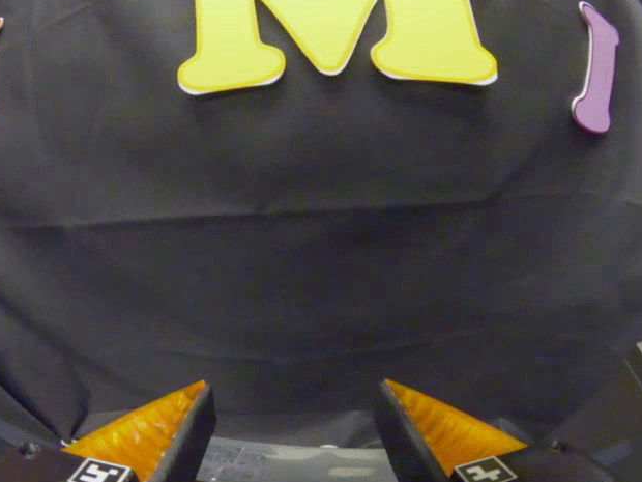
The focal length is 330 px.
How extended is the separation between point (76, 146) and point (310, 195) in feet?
0.782

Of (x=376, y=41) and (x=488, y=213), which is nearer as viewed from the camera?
(x=376, y=41)

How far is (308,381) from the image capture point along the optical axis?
0.393m

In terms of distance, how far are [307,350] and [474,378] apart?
256 millimetres

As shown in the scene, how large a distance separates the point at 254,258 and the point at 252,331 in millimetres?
105

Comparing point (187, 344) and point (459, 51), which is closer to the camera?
point (459, 51)

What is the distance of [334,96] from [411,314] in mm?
266

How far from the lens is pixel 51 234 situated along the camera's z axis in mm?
295

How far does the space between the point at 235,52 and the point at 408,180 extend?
0.636 ft

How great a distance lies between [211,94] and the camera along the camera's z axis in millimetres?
238

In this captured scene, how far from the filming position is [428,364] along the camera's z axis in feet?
1.279

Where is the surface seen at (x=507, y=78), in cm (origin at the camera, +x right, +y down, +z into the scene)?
(17.6, -17.5, 23.6)

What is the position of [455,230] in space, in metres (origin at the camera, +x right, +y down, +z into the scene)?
(0.134, -0.013, 0.315)

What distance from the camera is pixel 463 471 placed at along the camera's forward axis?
65mm

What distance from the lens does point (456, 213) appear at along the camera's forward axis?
30.6cm

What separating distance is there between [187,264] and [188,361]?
0.523 feet

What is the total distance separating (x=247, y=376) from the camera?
1.258 ft

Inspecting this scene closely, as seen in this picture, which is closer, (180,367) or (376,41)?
(376,41)

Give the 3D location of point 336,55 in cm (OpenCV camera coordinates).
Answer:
(1.5, -16.7, 22.3)

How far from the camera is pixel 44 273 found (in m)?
0.319

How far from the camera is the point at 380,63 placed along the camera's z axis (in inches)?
8.99
